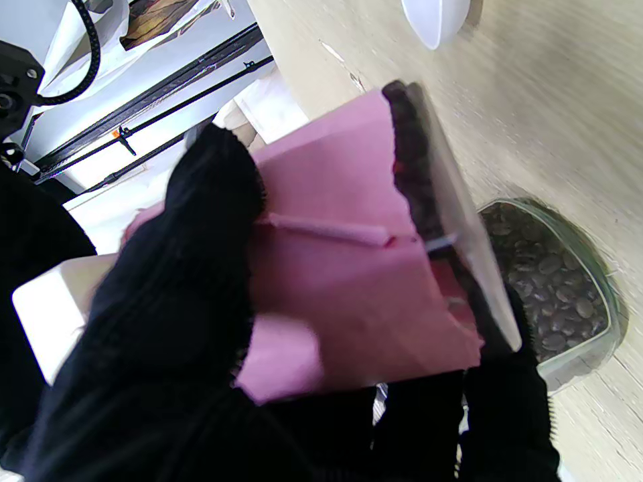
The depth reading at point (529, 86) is 16.9 centimeters.
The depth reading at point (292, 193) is 9.2 centimeters.
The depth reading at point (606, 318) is 17.8 centimeters.
